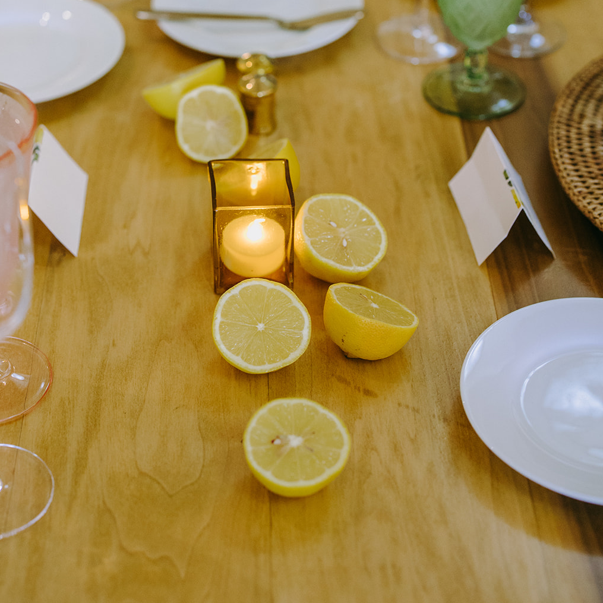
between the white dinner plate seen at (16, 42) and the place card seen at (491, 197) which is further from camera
My answer is the white dinner plate.
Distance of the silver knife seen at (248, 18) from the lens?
The depth is 41.9 inches.
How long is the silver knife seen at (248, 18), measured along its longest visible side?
About 6.6 inches, I think.
